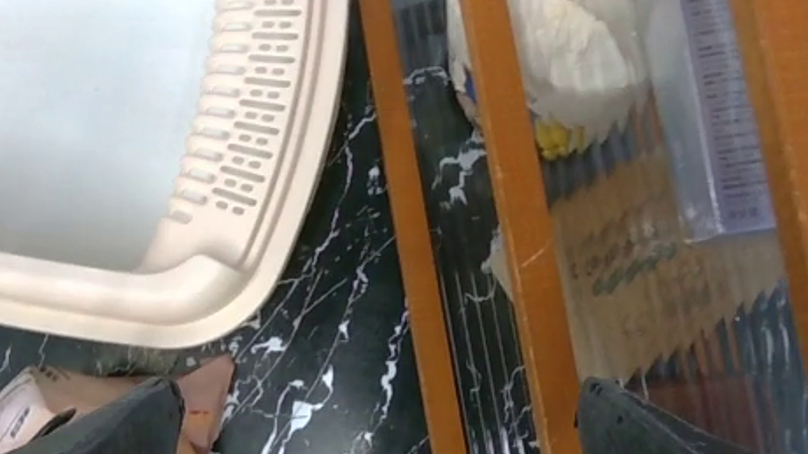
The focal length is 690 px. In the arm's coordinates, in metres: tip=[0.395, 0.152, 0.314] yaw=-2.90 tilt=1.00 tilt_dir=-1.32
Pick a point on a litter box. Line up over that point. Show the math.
Litter box: at (85, 74)
Spot straight below the gripper: (393, 397)
Gap right in the picture ≈ -0.206 m
Gap up in the picture ≈ 0.217 m
Picture right, in the arm's axes = (cos(yaw), sin(yaw)) = (cos(-2.90), sin(-2.90)) = (-0.971, -0.239)
Picture up, in the arm's axes = (-sin(yaw), cos(yaw)) = (0.239, -0.971)
Move = gap right × picture right + gap up × picture up = -0.206 × (-0.971, -0.239) + 0.217 × (0.239, -0.971) = (0.252, -0.161) m
Goal = tip + move = (0.395, 0.152) + (0.252, -0.161) = (0.647, -0.009) m
Distance to move = √(0.252² + (-0.161)²) = 0.299 m
Lined up already (within 0.02 m)? 0.299 ≥ 0.02, so no
